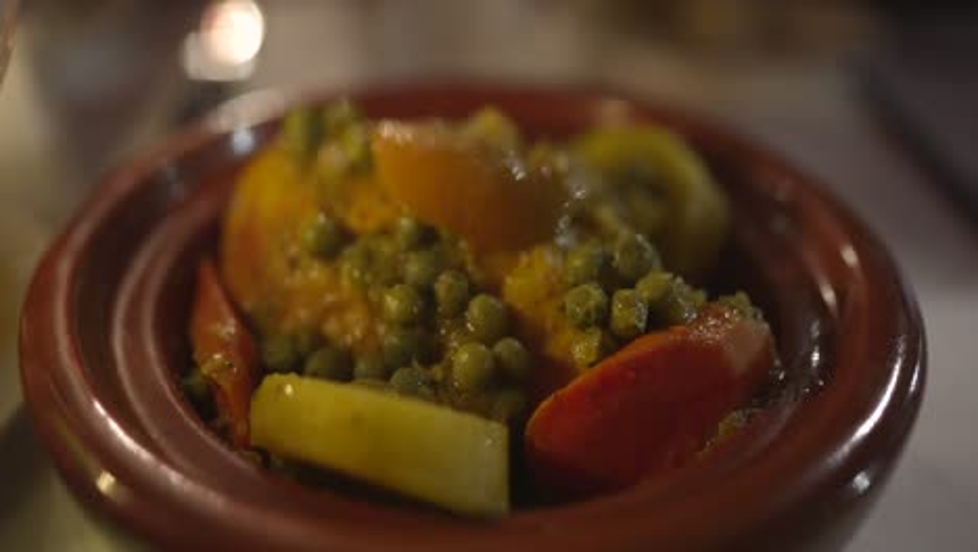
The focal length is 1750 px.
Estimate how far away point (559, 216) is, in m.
0.401
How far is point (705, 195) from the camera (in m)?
0.439
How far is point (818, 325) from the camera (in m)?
0.398
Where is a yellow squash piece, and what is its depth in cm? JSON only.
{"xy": [387, 442], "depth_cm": 34.2}
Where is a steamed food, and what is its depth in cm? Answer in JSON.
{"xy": [473, 308], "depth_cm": 38.1}
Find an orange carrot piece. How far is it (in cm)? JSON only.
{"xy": [646, 404], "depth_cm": 36.2}
